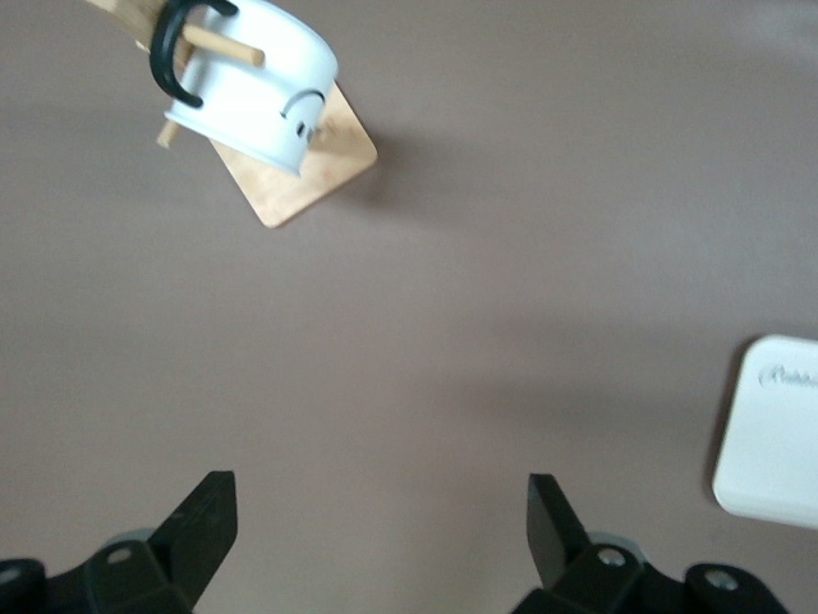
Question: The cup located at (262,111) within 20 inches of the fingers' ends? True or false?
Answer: true

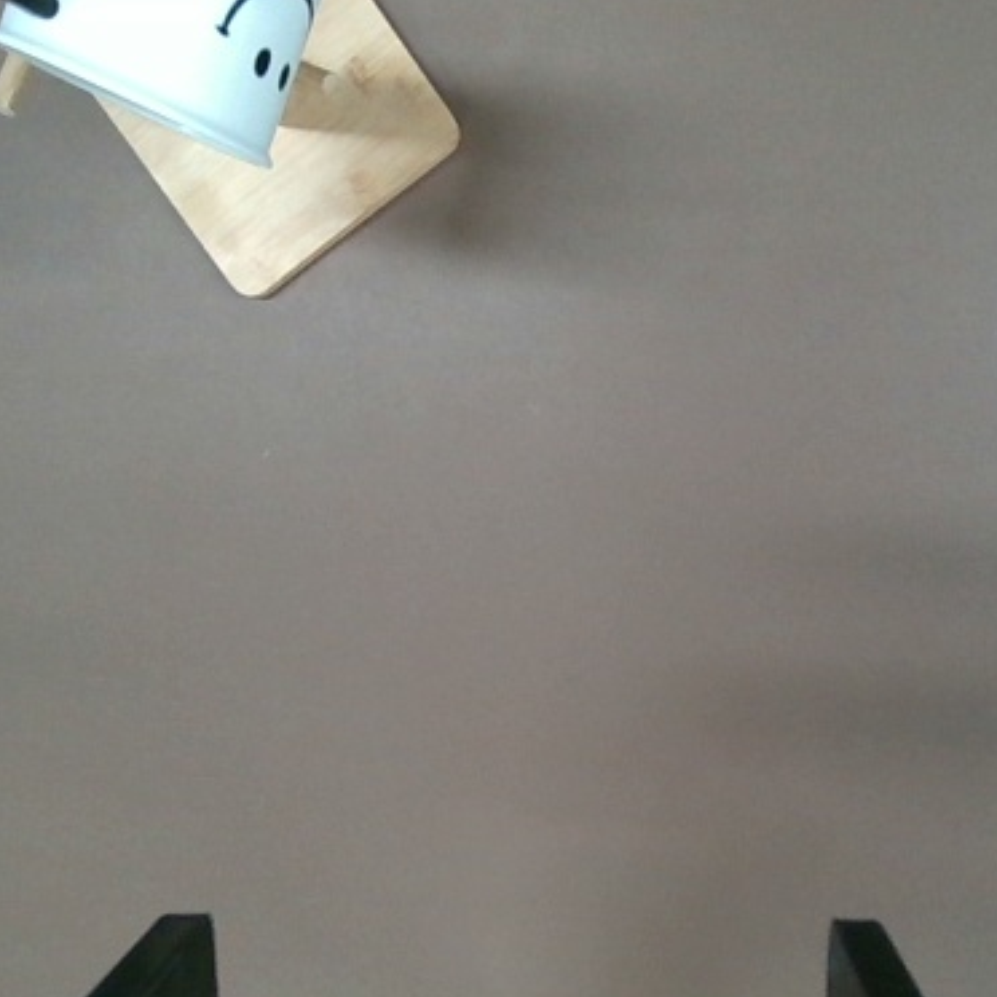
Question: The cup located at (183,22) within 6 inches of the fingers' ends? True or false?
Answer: false

